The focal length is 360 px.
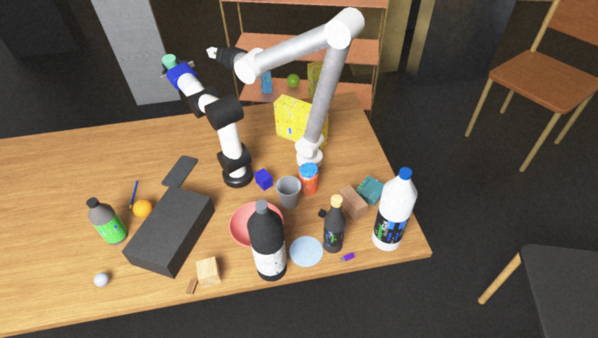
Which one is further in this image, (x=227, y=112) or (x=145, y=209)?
(x=145, y=209)

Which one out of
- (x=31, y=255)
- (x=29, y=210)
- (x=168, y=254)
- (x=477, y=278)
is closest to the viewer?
(x=168, y=254)

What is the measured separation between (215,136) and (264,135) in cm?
19.8

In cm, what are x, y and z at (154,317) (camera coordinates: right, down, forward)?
(-63.7, 65.9, 160.5)

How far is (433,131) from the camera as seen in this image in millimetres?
2369

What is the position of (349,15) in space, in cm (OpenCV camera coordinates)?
(12.2, -37.4, 88.1)

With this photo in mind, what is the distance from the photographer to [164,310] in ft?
5.33

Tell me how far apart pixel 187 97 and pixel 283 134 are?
388 millimetres

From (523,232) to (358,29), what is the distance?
5.019ft

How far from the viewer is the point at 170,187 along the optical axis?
117.9 centimetres

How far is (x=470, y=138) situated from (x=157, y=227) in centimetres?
199.1

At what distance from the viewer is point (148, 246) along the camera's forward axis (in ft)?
3.40

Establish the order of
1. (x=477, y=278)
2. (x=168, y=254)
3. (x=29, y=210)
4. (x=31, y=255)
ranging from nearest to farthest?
(x=168, y=254) → (x=31, y=255) → (x=29, y=210) → (x=477, y=278)

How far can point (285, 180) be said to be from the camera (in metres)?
1.19

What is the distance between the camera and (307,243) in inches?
43.81

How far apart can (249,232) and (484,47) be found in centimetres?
240.8

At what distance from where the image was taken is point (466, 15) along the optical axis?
2336 millimetres

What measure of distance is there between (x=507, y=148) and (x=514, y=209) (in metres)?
0.48

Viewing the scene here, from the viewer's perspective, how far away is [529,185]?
2.05m

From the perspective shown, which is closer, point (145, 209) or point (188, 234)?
point (188, 234)

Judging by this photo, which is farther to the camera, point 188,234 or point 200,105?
point 200,105

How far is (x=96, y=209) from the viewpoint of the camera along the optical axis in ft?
3.36

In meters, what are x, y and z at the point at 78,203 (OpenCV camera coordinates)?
(-0.754, 0.119, 1.243)
